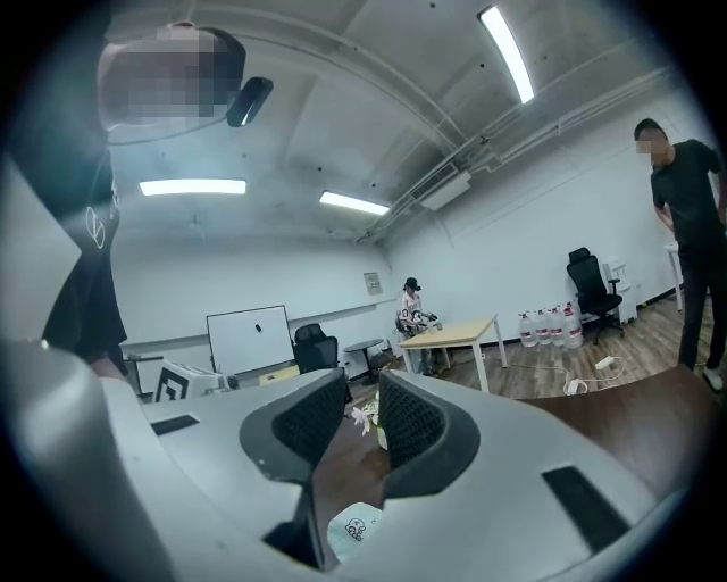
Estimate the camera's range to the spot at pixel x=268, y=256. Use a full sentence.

The distance from the camera to the spot at pixel x=268, y=256 comes out to 2.99 metres.

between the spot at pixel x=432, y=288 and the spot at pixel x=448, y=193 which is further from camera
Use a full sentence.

Between the spot at pixel x=432, y=288 and the spot at pixel x=448, y=193, the one lying at greater depth is the spot at pixel x=432, y=288.

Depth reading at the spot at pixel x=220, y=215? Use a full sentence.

From the lens, the spot at pixel x=220, y=215 is about 2.35 metres away.

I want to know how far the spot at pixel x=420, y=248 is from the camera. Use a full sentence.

In this image, the depth of the spot at pixel x=420, y=248 is roughly 3.76 metres.

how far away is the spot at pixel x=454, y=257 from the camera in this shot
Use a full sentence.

Measured from the camera, the spot at pixel x=454, y=257 is 3.14 metres away.

